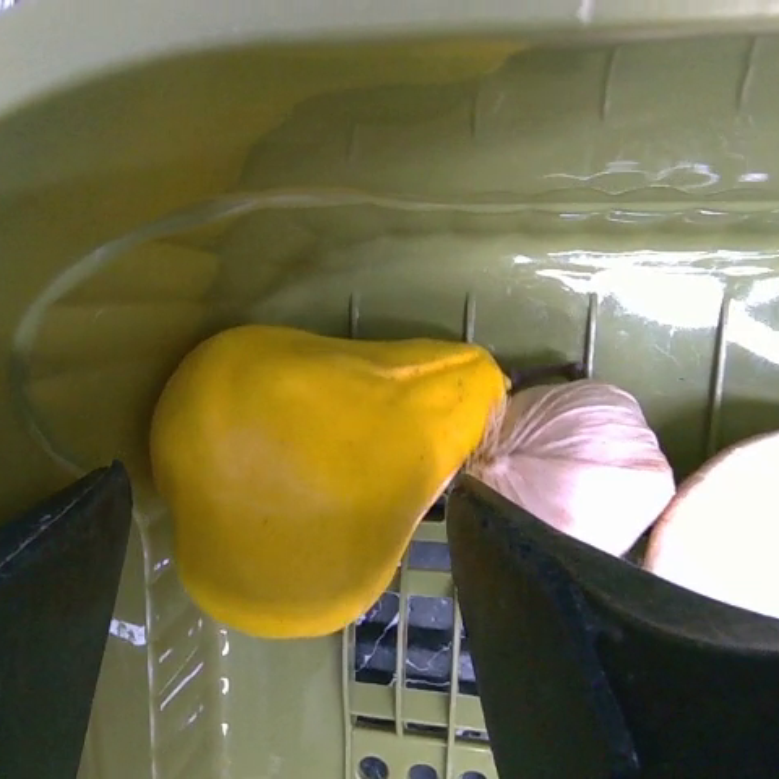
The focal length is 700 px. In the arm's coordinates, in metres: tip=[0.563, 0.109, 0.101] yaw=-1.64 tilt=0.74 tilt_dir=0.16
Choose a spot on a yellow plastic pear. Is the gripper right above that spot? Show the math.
Yellow plastic pear: at (318, 430)
Going straight down, the gripper lands at: (285, 484)
Error right in the image ≈ 0.007 m
Error up in the image ≈ 0.013 m
Image right, in the arm's axes = (cos(yaw), sin(yaw)) = (cos(-1.64), sin(-1.64)) = (-0.069, -0.998)
Image up, in the arm's axes = (-sin(yaw), cos(yaw)) = (0.998, -0.069)
Move = error right × image right + error up × image up = 0.007 × (-0.069, -0.998) + 0.013 × (0.998, -0.069) = (0.012, -0.008) m
Goal = tip + move = (0.563, 0.109) + (0.012, -0.008) = (0.575, 0.101) m
Length of the move = √(0.012² + (-0.008)²) = 0.014 m
Lined up (within 0.02 m)? 0.014 < 0.02, so yes
